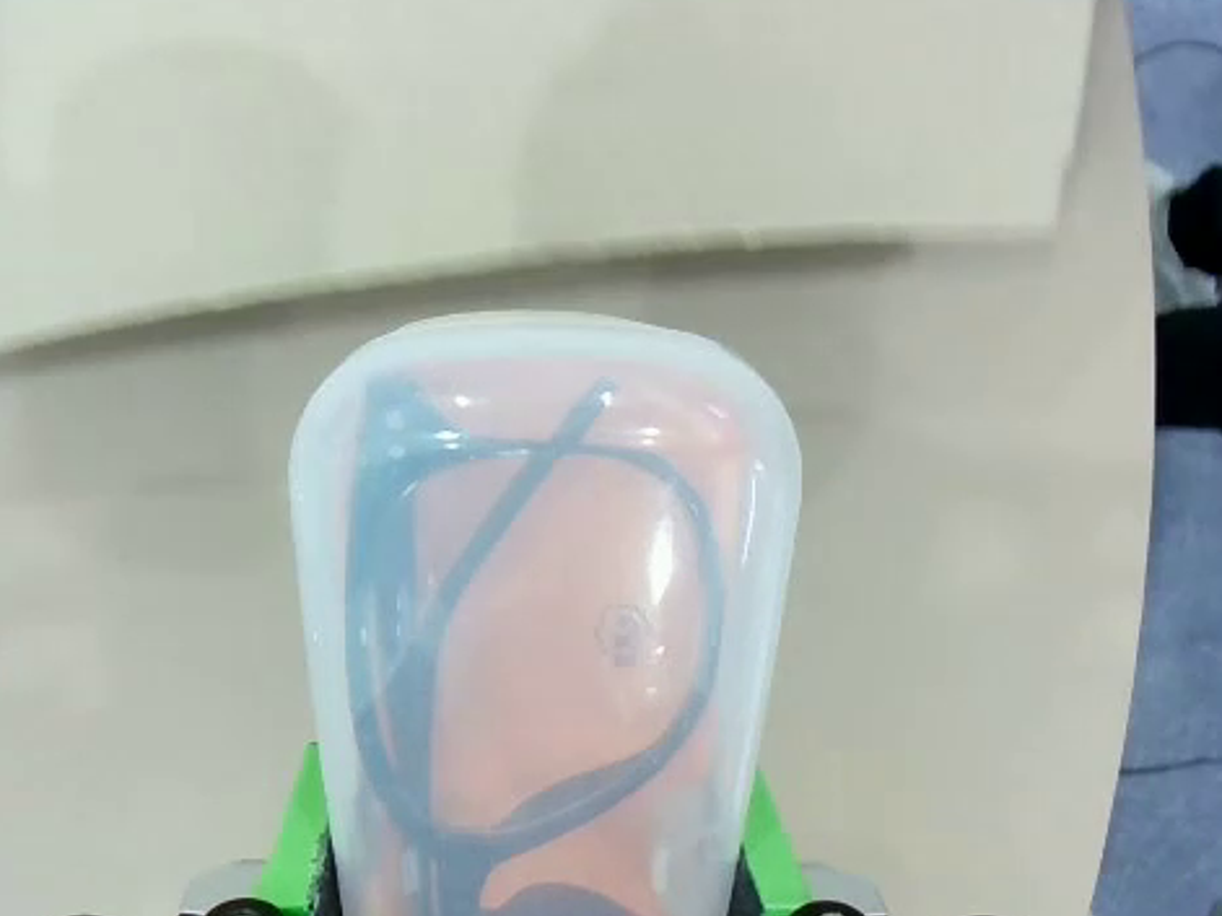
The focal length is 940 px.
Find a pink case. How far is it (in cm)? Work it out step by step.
Pixel: (540, 572)
Edge pixels: (315, 721), (761, 721)
Apparent size = 761 - 315 = 446 px
Actual size ~ 5.6 cm
Distance from the camera = focal length * actual size / apparent size = 940 * 5.6 / 446 = 11.8 cm
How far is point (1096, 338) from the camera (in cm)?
25.8
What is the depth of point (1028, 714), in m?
0.300
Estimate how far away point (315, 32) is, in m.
0.171
